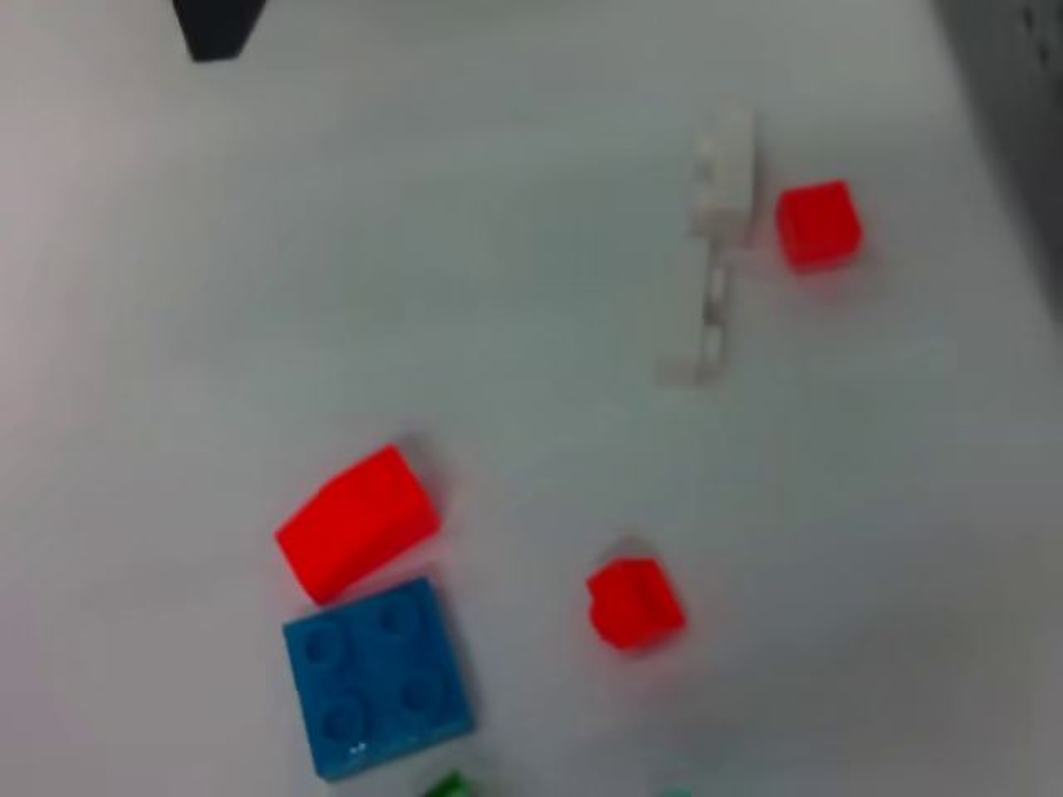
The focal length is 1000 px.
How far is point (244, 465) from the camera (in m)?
0.228
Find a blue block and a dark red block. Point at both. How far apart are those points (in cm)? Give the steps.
Blue block: pixel (377, 681), depth ≈ 19.7 cm
Dark red block: pixel (636, 610), depth ≈ 20.0 cm
Difference in the image plane ≈ 5.3 cm
Depth difference = 20.0 - 19.7 = 0.3 cm
Straight-line distance = √(difference in the image plane² + depth difference²) = √(5.3² + 0.3²) = 5.3 cm
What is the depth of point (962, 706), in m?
0.199
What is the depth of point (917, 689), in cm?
20.0
